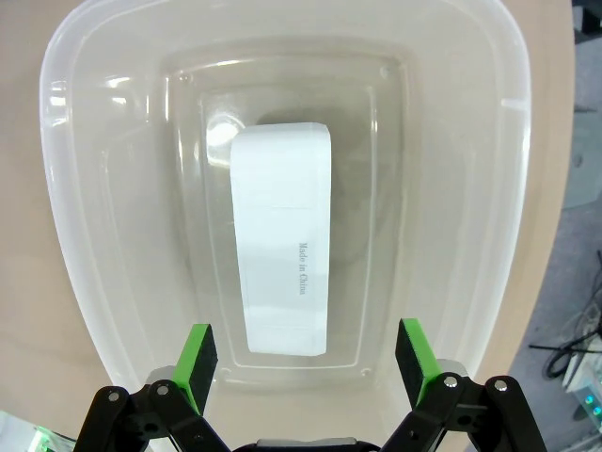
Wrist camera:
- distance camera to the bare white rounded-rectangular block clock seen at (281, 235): 17 cm
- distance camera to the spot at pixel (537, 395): 163 cm
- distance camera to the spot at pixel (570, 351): 148 cm
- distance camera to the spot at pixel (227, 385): 31 cm
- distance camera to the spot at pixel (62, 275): 27 cm
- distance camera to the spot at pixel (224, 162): 23 cm
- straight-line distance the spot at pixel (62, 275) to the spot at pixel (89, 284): 16 cm
